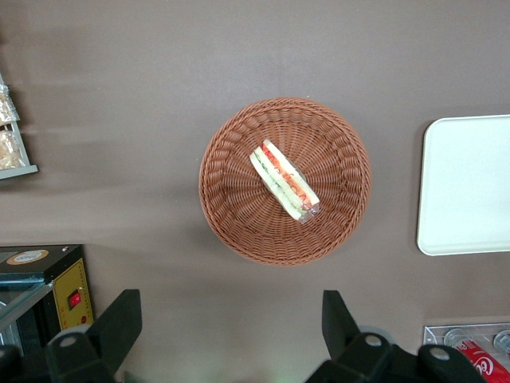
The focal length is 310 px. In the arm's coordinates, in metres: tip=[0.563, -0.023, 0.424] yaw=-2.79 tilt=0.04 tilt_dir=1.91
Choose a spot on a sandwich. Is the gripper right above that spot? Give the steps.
Sandwich: pixel (284, 181)
Where the gripper would land: (249, 178)
Error right in the picture ≈ 0.058 m
Error up in the picture ≈ 0.007 m
Picture right, in the arm's axes = (cos(yaw), sin(yaw)) = (cos(-2.79), sin(-2.79)) = (-0.939, -0.344)
Picture up, in the arm's axes = (-sin(yaw), cos(yaw)) = (0.344, -0.939)
Move = error right * picture right + error up * picture up = 0.058 * (-0.939, -0.344) + 0.007 * (0.344, -0.939) = (-0.052, -0.027) m
Target = tip + move = (0.563, -0.023) + (-0.052, -0.027) = (0.511, -0.050) m
Length of the move = sqrt((-0.052)^2 + (-0.027)^2) = 0.059 m
Lined up (within 0.02 m)? 0.059 >= 0.02, so no
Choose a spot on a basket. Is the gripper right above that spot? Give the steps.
Basket: pixel (232, 232)
Where the gripper would land: (249, 178)
Error right in the picture ≈ -0.032 m
Error up in the picture ≈ -0.096 m
Picture right, in the arm's axes = (cos(yaw), sin(yaw)) = (cos(-2.79), sin(-2.79)) = (-0.939, -0.344)
Picture up, in the arm's axes = (-sin(yaw), cos(yaw)) = (0.344, -0.939)
Move = error right * picture right + error up * picture up = -0.032 * (-0.939, -0.344) + (-0.096) * (0.344, -0.939) = (-0.003, 0.101) m
Target = tip + move = (0.563, -0.023) + (-0.003, 0.101) = (0.560, 0.078) m
Length of the move = sqrt((-0.003)^2 + 0.101^2) = 0.101 m
Lined up (within 0.02 m)? 0.101 >= 0.02, so no
